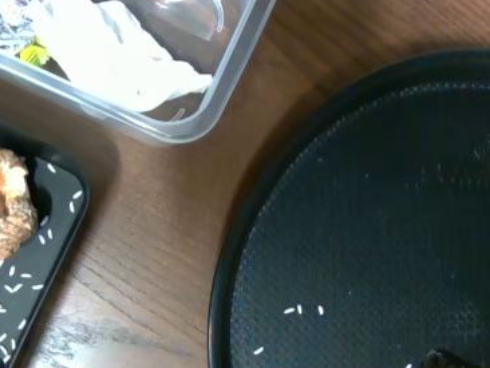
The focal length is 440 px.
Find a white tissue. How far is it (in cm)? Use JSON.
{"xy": [118, 66], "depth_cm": 24.4}
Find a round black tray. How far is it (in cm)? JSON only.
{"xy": [435, 226], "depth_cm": 29.1}
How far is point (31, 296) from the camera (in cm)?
25.8
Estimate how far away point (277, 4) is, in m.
0.282
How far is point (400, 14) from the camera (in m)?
0.293
